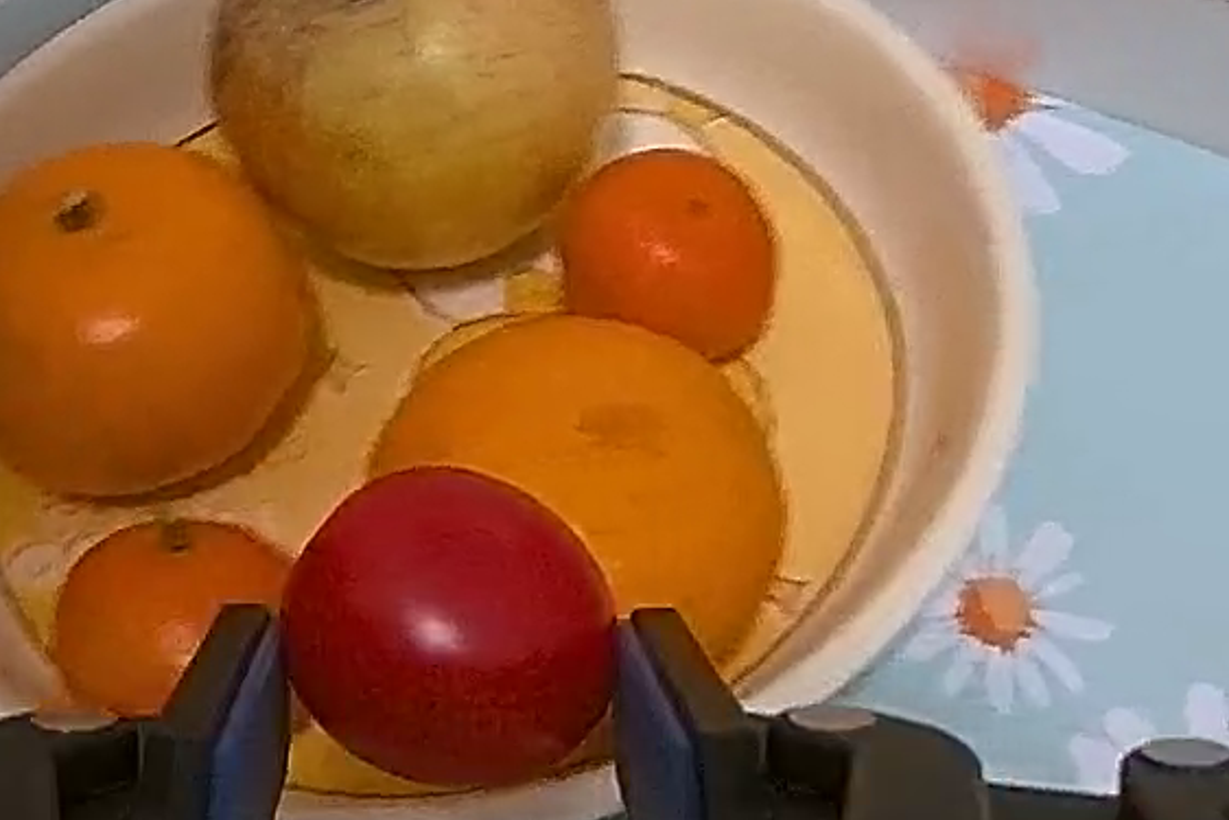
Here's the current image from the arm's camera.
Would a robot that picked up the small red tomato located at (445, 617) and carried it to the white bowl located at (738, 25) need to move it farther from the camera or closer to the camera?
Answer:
Farther.
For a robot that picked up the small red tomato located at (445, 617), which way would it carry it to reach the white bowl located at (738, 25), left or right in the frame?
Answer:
Right.
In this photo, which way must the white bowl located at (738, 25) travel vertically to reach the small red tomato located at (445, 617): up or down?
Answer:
Down.
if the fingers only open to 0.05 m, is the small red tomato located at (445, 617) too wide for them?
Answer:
No.
